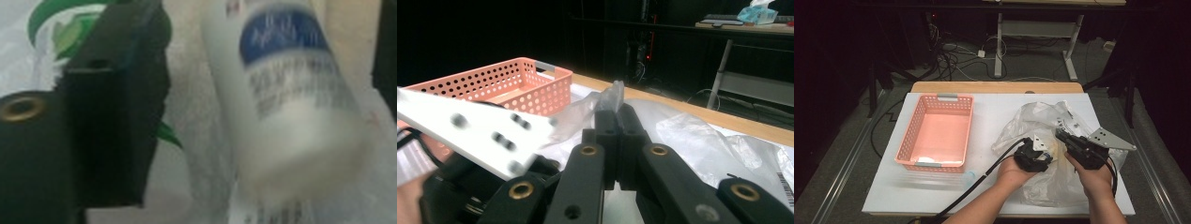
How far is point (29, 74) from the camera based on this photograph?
0.479 feet

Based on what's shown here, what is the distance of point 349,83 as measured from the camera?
0.485ft

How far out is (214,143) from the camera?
0.141 metres

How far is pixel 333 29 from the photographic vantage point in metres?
0.157

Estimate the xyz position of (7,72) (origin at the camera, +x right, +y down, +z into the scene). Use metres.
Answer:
(-0.056, -0.012, 0.147)

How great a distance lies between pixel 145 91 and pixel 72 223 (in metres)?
0.033

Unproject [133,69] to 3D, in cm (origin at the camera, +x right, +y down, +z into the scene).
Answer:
(-1.1, -0.7, 8.3)

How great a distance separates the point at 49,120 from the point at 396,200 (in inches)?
3.91

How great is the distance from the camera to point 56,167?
0.216 feet

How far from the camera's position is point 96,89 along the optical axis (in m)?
0.079

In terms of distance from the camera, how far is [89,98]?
7.9 cm

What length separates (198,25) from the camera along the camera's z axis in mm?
155

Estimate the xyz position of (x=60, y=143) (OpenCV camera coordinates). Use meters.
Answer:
(-0.019, 0.004, 0.070)

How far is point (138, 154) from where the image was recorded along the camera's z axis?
0.086 m
